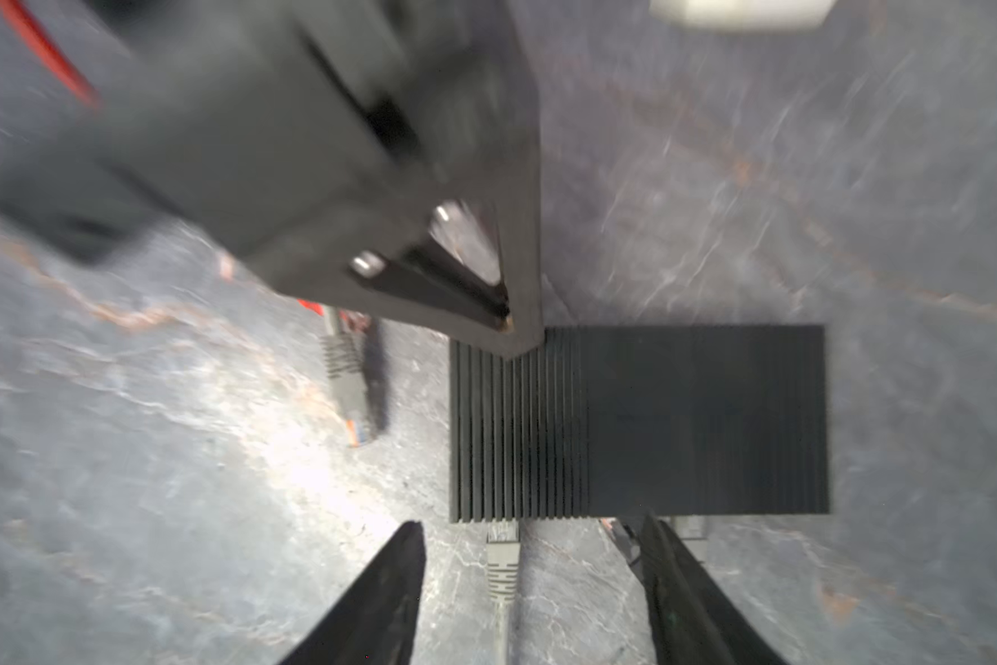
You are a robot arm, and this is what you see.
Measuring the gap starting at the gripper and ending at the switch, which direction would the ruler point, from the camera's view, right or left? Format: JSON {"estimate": "right"}
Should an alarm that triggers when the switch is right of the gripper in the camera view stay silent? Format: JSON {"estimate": "no"}
